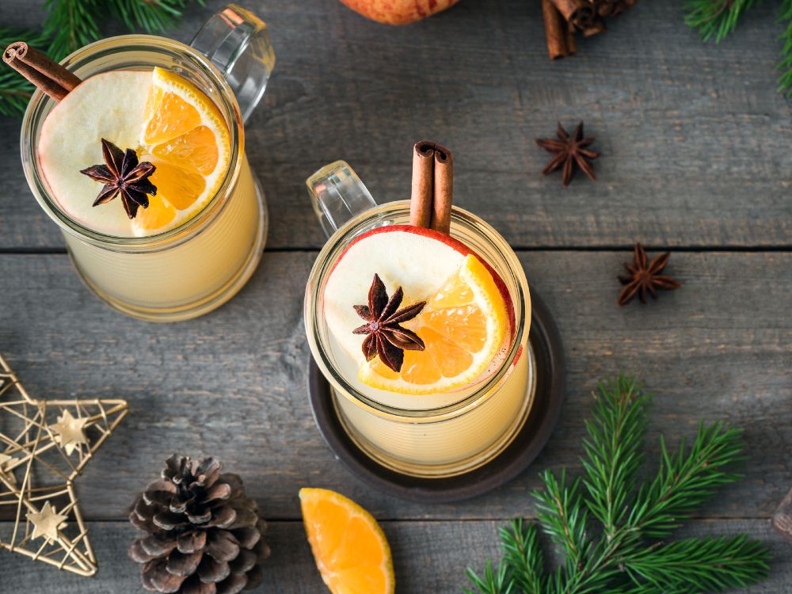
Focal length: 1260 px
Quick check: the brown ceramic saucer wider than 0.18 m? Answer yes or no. no
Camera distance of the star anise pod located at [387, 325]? 0.414 m
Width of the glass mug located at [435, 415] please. 0.079 m
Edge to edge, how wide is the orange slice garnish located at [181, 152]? 0.032 m
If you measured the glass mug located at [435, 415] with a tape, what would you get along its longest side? 0.122 m
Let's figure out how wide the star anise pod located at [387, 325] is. 0.024 m
